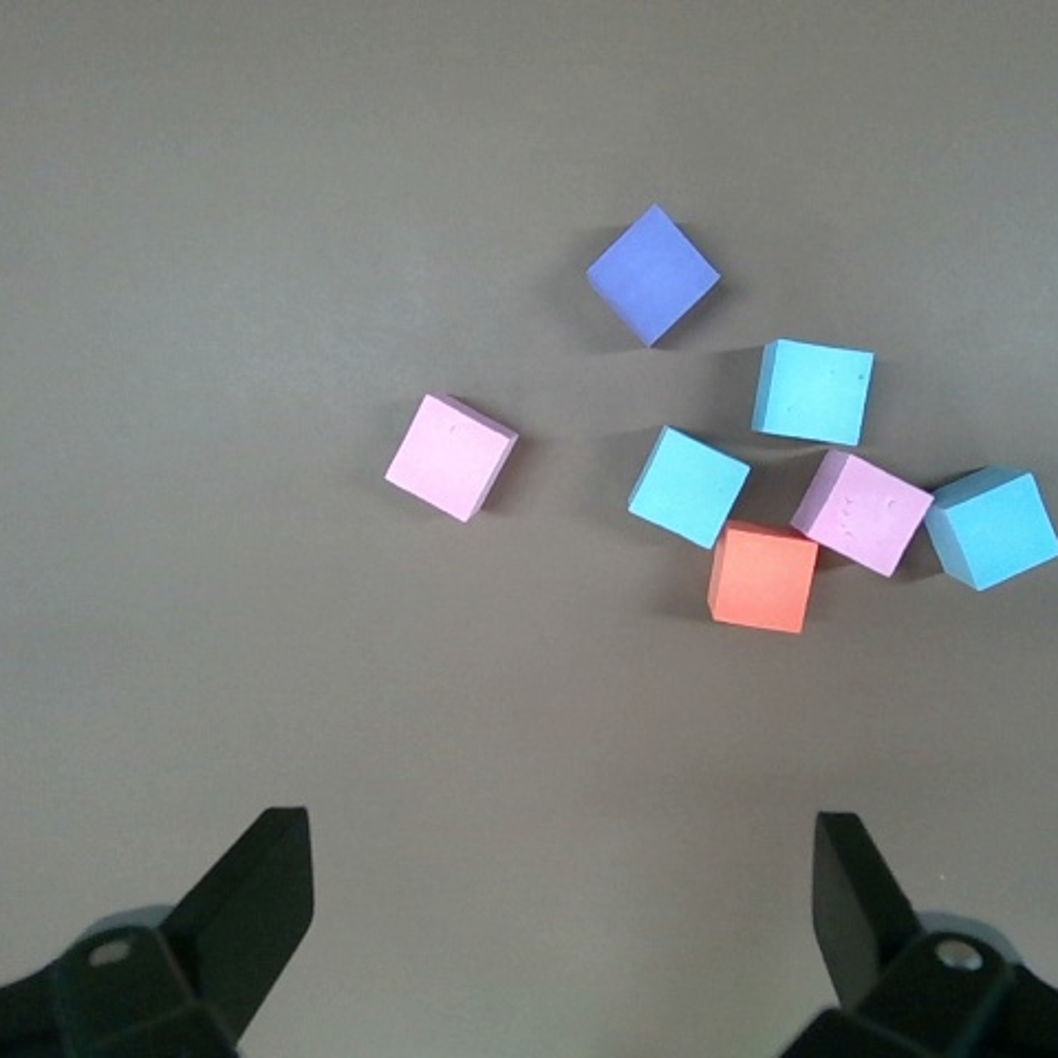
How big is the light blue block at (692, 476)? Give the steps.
Physical size ≈ 6.0 cm
Edge pixels: (667, 530), (707, 446)
Apparent size = √((707 − 667)² + (530 − 446)²) = 93 px
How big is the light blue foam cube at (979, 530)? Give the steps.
Physical size ≈ 7.1 cm
Edge pixels: (937, 548), (1043, 504)
Apparent size = √((1043 − 937)² + (548 − 504)²) = 115 px
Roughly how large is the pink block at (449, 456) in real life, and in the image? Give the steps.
Physical size ≈ 6.6 cm
Edge pixels: (427, 500), (474, 411)
Apparent size = √((474 − 427)² + (500 − 411)²) = 101 px
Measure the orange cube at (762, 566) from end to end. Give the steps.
Physical size ≈ 6.8 cm
Edge pixels: (752, 627), (770, 527)
Apparent size = √((770 − 752)² + (627 − 527)²) = 102 px
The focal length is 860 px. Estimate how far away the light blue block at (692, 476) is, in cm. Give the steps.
Distance = focal length × physical size ÷ apparent size = 860 × 6.0 ÷ 93 = 55.5 cm
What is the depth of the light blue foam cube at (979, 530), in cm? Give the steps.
Distance = focal length × physical size ÷ apparent size = 860 × 7.1 ÷ 115 = 53.1 cm
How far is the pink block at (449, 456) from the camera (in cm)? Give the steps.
Distance = focal length × physical size ÷ apparent size = 860 × 6.6 ÷ 101 = 56.2 cm
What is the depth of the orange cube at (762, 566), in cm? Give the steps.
Distance = focal length × physical size ÷ apparent size = 860 × 6.8 ÷ 102 = 57.3 cm
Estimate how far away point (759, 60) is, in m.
0.565
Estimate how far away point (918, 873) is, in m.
0.660
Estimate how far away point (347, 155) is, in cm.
57.7
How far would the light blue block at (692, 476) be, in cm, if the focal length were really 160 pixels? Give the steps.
Distance = focal length × physical size ÷ apparent size = 160 × 6.0 ÷ 93 = 10.3 cm
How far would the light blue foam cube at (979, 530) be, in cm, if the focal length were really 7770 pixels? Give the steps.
Distance = focal length × physical size ÷ apparent size = 7770 × 7.1 ÷ 115 = 479.7 cm
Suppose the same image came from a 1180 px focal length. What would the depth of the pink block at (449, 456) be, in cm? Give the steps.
Distance = focal length × physical size ÷ apparent size = 1180 × 6.6 ÷ 101 = 77.1 cm
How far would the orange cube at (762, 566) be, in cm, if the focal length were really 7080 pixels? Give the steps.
Distance = focal length × physical size ÷ apparent size = 7080 × 6.8 ÷ 102 = 472.0 cm
